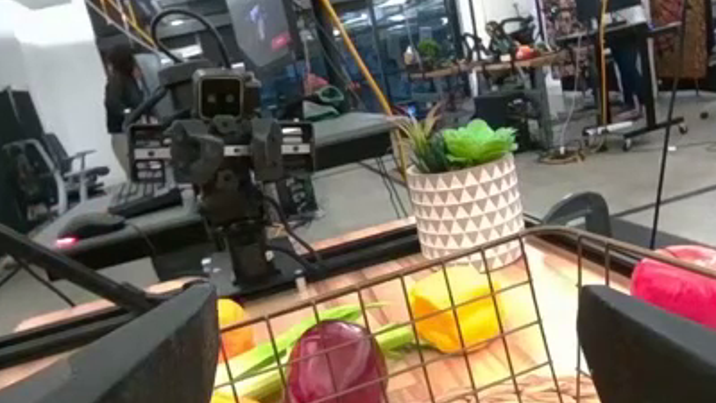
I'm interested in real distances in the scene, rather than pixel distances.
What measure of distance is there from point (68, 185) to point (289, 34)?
14.782 ft

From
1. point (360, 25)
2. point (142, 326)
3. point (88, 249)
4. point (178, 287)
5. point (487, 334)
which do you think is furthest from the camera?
point (360, 25)

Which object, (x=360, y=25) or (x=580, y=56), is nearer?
(x=580, y=56)

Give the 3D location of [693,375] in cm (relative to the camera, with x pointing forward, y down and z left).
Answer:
(7.8, 2.3, -4.5)

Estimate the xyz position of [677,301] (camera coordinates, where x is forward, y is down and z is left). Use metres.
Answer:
(0.427, 0.074, -0.236)

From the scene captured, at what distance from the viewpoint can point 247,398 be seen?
46.3cm

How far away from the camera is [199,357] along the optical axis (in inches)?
3.68

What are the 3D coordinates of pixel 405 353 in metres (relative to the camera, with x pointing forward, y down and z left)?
(0.524, 0.138, -0.043)

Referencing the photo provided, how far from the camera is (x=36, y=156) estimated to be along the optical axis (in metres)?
4.87

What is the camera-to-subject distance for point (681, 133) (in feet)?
15.30

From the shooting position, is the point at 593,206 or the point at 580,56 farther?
the point at 580,56

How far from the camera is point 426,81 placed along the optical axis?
5.59 m

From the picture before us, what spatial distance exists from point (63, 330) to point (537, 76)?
4825 millimetres

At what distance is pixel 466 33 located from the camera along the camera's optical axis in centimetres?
555.8

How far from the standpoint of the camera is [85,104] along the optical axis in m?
5.38

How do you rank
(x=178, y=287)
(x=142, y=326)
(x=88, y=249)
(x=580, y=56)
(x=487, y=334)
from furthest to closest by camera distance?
(x=580, y=56), (x=88, y=249), (x=178, y=287), (x=487, y=334), (x=142, y=326)

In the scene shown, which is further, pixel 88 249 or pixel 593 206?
pixel 88 249

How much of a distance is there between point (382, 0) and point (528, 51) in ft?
4.90

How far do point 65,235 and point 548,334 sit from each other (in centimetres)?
86.8

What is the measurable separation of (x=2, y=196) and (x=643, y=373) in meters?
5.53

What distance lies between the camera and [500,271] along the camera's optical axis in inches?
26.28

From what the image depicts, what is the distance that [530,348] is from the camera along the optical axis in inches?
19.50

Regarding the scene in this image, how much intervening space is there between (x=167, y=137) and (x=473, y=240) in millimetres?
353
